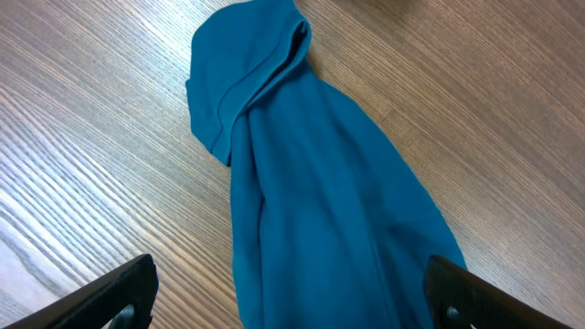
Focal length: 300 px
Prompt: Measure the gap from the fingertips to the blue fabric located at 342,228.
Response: 15.3 centimetres

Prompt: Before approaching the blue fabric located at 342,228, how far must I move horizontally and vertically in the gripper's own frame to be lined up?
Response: right by 4.1 centimetres, then down by 8.0 centimetres

